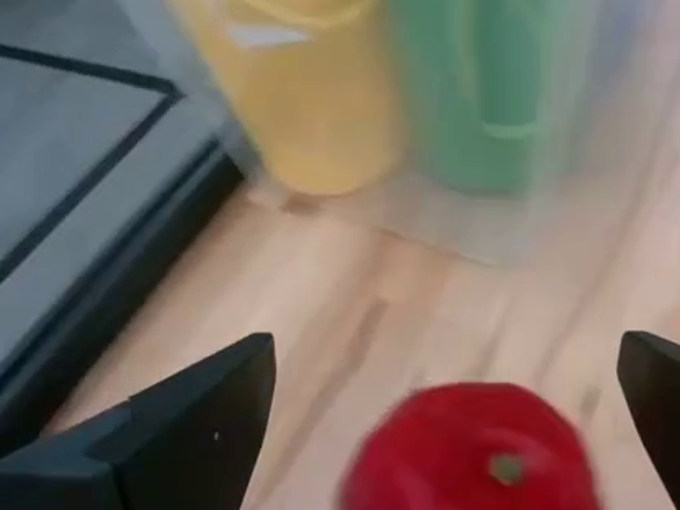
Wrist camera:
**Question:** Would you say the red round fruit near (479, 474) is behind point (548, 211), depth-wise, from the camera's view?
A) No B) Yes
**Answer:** A

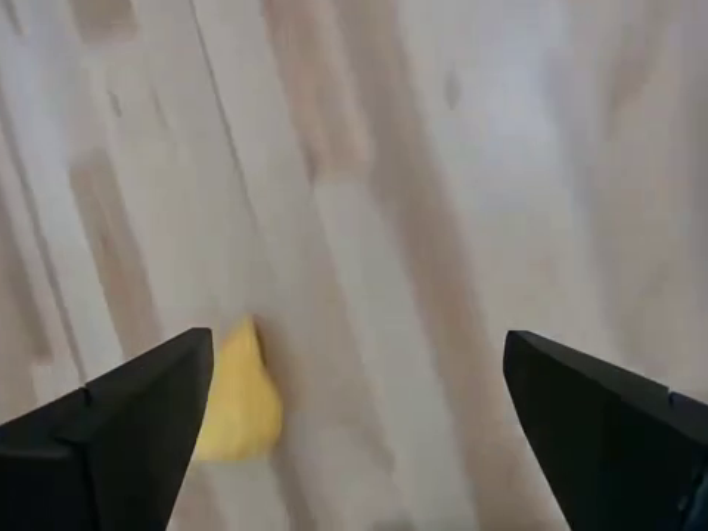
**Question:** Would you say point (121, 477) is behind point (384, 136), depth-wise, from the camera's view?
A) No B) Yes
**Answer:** A

